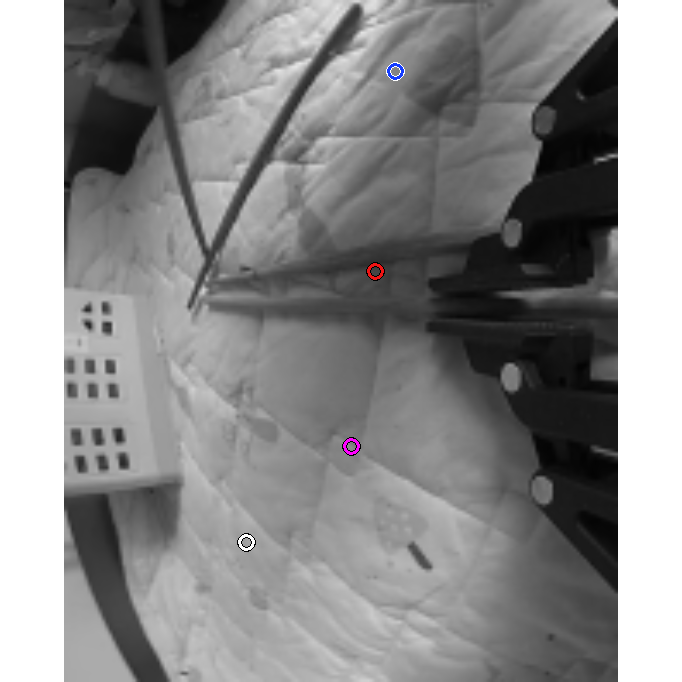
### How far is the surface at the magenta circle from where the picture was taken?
The surface at the magenta circle sits about 155 mm away.

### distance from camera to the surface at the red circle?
Approximately 146 mm.

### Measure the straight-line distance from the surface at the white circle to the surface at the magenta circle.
About 132 mm, straight-line.

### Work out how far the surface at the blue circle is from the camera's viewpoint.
The depth is 135 mm.

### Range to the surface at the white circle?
218 mm.

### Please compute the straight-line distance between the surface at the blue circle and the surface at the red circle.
Somewhere around 97 mm.

